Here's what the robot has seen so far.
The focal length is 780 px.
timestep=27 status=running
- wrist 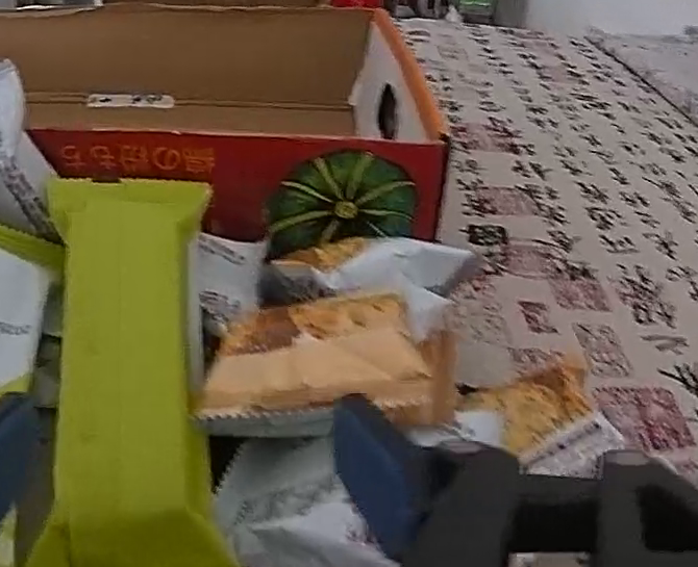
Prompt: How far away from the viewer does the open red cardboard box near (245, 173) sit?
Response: Approx. 28.0 centimetres

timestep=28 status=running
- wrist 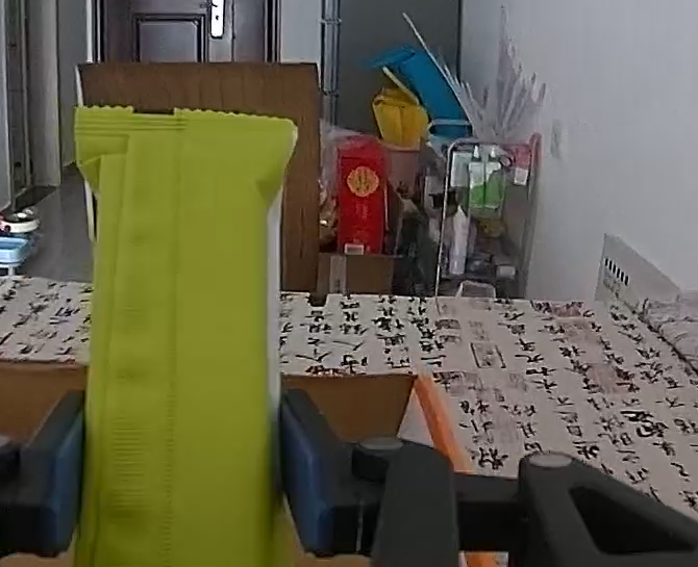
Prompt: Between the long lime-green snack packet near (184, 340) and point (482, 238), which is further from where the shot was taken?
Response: Point (482, 238)

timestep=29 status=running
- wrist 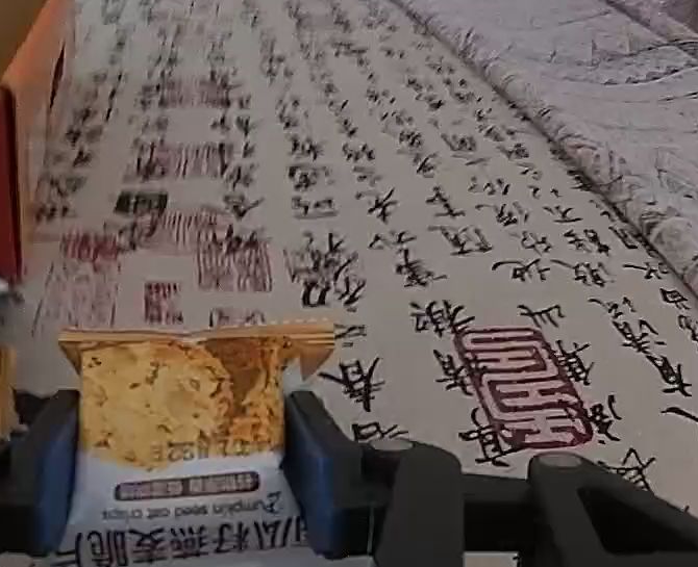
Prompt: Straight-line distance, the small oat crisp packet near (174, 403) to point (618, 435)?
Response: Approx. 15.1 centimetres

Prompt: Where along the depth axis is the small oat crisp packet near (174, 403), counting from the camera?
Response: Approx. 12.7 centimetres

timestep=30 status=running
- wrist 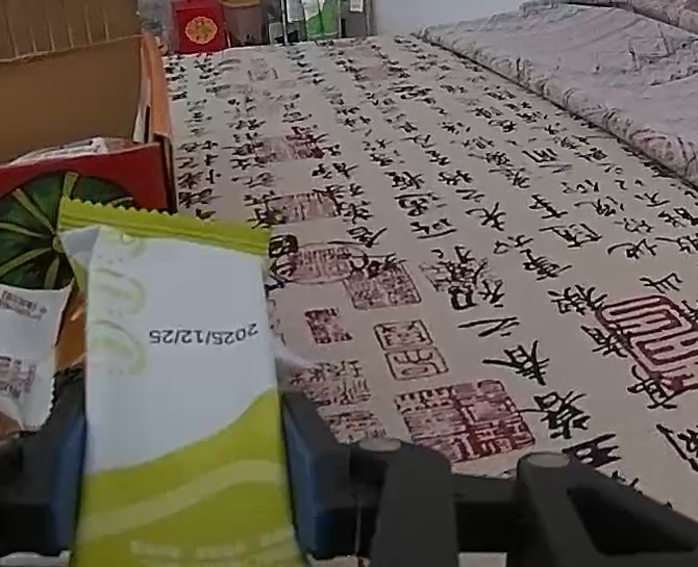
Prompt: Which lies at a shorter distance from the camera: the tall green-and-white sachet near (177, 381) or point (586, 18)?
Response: The tall green-and-white sachet near (177, 381)

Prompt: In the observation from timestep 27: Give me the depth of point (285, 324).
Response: Approx. 21.1 centimetres

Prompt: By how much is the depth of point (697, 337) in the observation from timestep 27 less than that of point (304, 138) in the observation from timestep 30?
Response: 14.9 centimetres

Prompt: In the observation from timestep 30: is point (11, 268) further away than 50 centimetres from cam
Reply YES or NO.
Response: NO

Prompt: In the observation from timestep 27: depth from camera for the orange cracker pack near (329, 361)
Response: Approx. 19.9 centimetres

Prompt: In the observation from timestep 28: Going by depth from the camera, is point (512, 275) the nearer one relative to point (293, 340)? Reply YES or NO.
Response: NO

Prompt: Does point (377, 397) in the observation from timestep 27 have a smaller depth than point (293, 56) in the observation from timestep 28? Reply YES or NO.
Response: YES

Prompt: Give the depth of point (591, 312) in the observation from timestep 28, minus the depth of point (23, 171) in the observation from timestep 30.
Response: 48.6 centimetres

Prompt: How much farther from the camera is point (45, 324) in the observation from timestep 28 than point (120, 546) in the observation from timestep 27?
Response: 42.4 centimetres

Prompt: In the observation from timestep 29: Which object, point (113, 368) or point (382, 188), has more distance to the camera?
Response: Point (382, 188)

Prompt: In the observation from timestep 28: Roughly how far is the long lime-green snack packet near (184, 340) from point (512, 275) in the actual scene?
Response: Approx. 212.8 centimetres

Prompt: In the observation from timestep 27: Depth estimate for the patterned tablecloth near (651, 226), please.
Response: Approx. 40.0 centimetres

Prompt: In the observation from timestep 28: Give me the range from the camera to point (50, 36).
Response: Approx. 369.0 centimetres

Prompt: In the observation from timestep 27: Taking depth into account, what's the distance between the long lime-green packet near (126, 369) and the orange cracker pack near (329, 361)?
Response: Approx. 5.4 centimetres

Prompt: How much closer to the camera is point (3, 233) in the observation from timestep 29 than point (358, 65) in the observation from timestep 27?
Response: 25.5 centimetres

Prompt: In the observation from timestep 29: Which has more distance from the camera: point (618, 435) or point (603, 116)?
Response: Point (603, 116)

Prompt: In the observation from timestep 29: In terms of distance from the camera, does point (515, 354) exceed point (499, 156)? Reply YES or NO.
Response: NO

